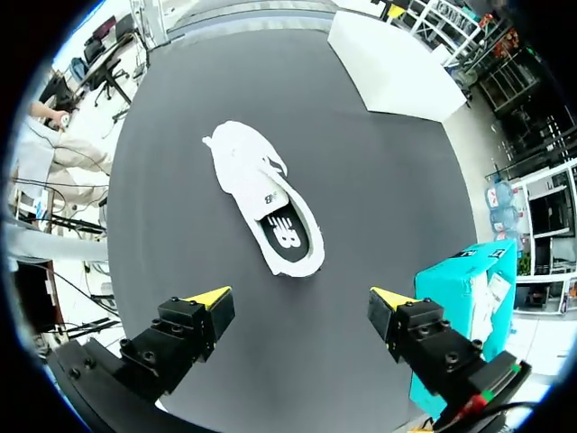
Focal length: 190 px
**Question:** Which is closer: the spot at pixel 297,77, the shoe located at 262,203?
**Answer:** shoe located at 262,203

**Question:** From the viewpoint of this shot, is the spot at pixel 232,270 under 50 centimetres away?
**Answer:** Yes.

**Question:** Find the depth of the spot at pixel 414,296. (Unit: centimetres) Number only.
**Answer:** 33.7

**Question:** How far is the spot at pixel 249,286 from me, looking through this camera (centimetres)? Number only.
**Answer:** 30.0

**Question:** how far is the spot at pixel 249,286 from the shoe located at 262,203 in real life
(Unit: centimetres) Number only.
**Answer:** 15.1

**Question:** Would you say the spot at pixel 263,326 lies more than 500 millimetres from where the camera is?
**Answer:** No.

